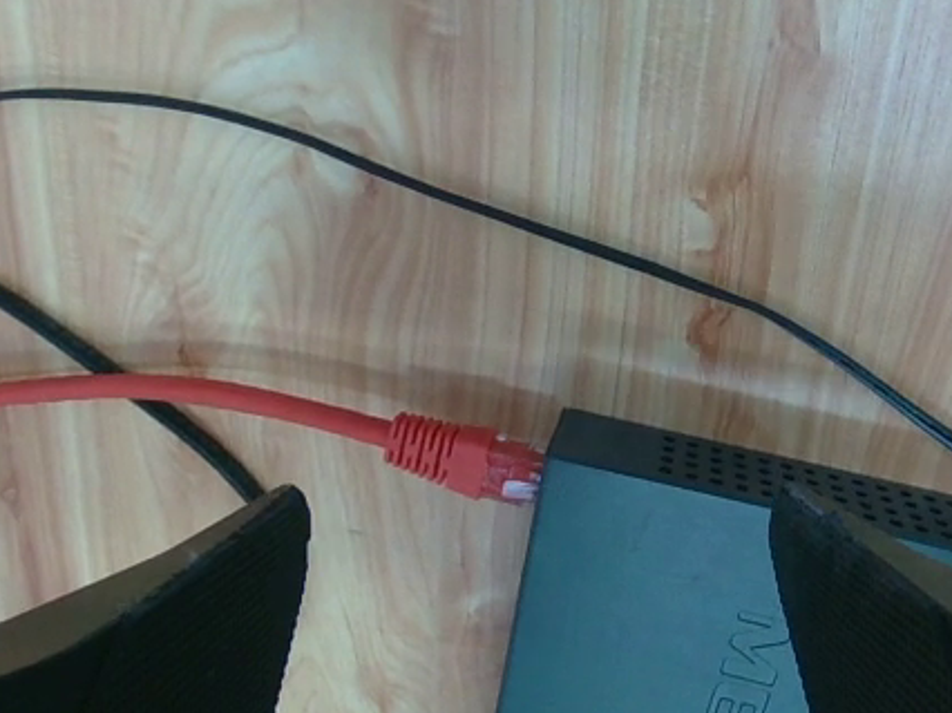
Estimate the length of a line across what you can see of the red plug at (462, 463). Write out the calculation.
Real span ≈ 1.4 cm
Opposite edges: (457, 493), (469, 424)
Span in pixels = √((469 - 457)² + (493 - 424)²) = 70 px
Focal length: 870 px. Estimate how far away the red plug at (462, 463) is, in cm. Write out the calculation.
Depth = focal length · real span / span in pixels = 870 · 1.4 / 70 = 17.4 cm
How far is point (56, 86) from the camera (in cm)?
18.2
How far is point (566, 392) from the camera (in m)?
0.187
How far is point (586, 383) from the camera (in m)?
0.185
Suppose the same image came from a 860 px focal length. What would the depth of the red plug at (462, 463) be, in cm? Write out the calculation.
Depth = focal length · real span / span in pixels = 860 · 1.4 / 70 = 17.2 cm
